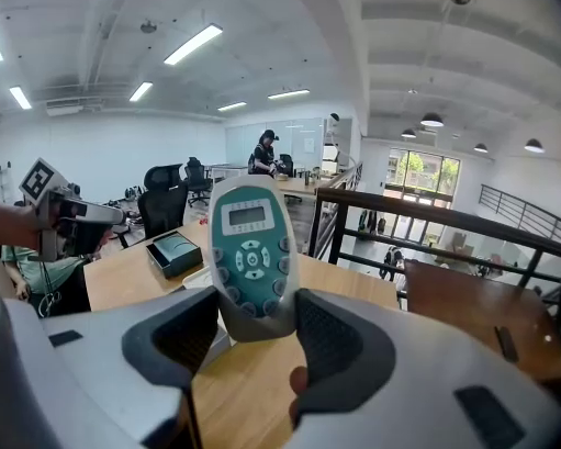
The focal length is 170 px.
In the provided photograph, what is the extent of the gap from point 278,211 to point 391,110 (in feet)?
22.570

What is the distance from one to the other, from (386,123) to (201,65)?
6.081m

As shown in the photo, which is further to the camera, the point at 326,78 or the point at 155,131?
the point at 155,131

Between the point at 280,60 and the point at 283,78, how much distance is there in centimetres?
83.1

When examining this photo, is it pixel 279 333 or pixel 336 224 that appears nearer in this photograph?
pixel 279 333

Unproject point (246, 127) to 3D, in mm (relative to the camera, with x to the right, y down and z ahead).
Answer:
(-1209, -3620, 5491)

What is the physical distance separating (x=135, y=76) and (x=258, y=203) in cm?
577.8

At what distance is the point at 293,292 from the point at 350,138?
5.443 meters

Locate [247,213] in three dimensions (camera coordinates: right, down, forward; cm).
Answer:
(-2.0, -0.7, 10.2)

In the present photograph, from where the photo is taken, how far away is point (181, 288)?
0.460m

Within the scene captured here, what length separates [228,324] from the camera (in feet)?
0.296

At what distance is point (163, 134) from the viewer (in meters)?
4.322

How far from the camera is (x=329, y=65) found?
2924mm

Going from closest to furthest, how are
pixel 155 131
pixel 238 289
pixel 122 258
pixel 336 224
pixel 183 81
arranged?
pixel 238 289 < pixel 122 258 < pixel 336 224 < pixel 183 81 < pixel 155 131

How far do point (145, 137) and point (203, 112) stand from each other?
2.433 m

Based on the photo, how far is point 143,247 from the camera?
2.344ft

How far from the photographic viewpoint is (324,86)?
11.953 feet

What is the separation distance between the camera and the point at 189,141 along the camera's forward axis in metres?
5.200

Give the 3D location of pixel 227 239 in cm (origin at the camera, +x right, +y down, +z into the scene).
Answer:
(-3.2, 1.0, 9.6)

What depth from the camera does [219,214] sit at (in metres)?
0.100

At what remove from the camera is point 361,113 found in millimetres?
3047

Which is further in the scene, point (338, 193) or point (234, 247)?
point (338, 193)

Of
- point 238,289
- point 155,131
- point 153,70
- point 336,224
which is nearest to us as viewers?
point 238,289
